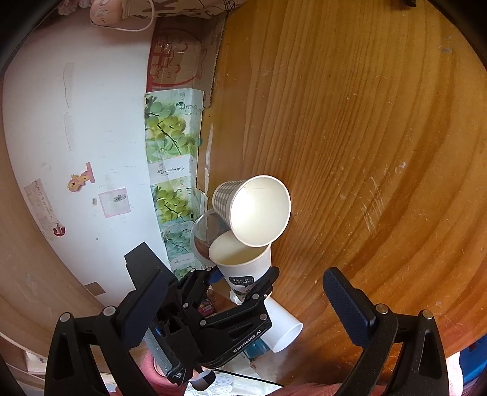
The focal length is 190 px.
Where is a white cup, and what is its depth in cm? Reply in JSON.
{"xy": [254, 206], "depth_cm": 18.3}
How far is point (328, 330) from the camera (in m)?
0.20
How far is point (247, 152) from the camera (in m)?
0.24
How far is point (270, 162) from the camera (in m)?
0.21
